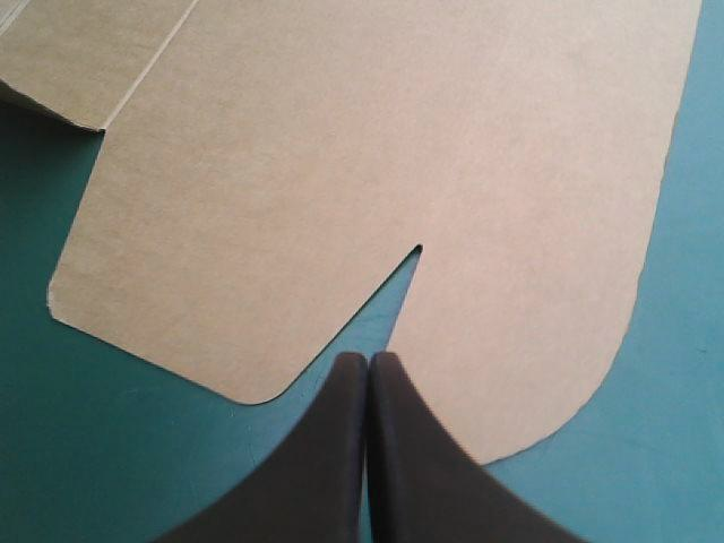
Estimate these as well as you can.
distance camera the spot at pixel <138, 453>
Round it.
Approximately 9 inches.

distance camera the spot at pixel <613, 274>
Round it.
Approximately 10 inches.

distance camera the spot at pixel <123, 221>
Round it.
Approximately 11 inches.

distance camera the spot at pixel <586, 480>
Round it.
Approximately 9 inches.

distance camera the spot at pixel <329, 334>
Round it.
Approximately 10 inches.

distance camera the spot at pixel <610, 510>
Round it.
Approximately 9 inches.

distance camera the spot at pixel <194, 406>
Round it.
Approximately 9 inches.

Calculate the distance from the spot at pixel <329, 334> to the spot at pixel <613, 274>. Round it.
Approximately 5 inches.

